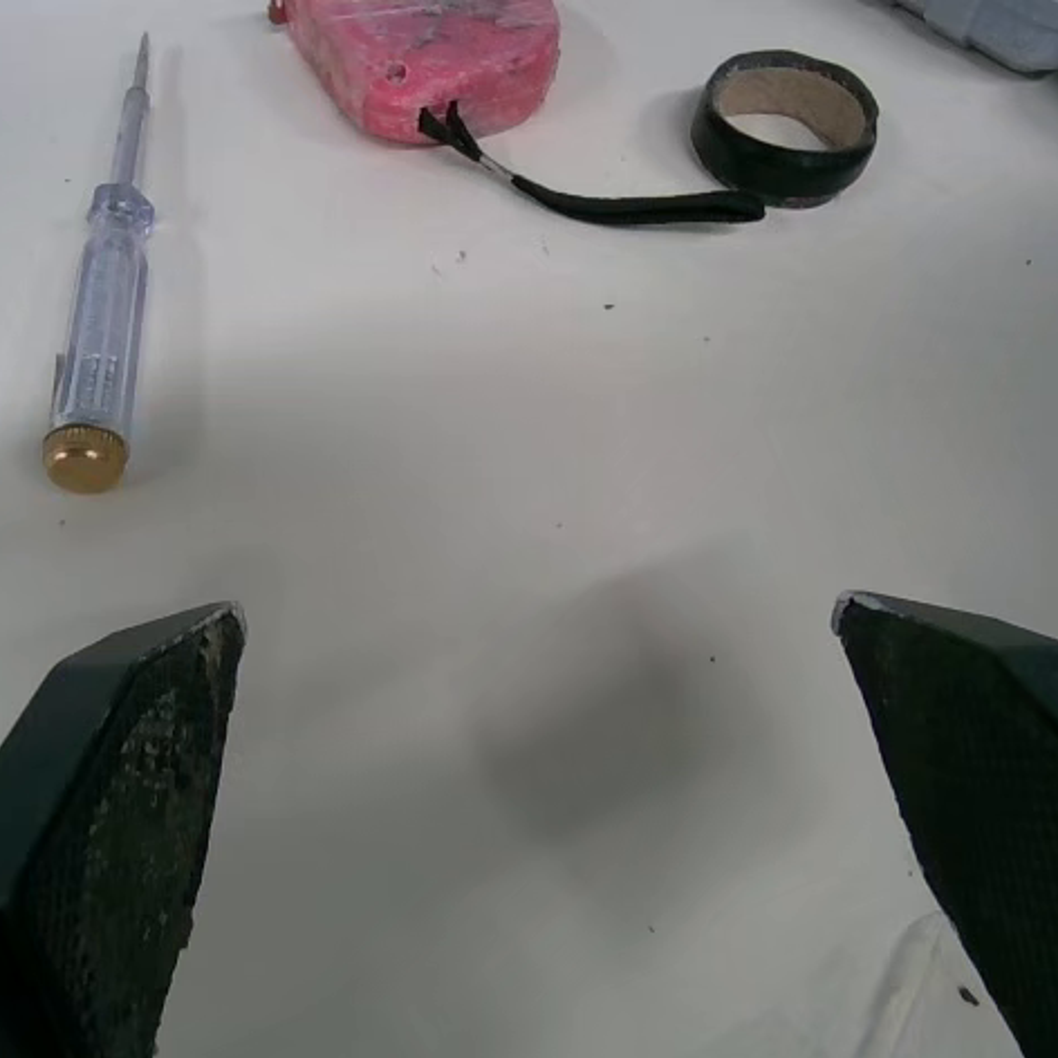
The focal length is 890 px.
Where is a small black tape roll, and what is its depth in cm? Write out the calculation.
Position in the image: (801, 88)
Opposite edges: (700, 100), (868, 156)
Span in pixels = sqrt((868 - 700)^2 + (156 - 100)^2) = 177 px
Actual span: about 3.8 cm
Distance from the camera = focal length * actual span / span in pixels = 890 * 3.8 / 177 = 19.1 cm
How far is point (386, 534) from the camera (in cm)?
14.1
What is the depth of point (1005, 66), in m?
0.222
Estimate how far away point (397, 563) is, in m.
0.138
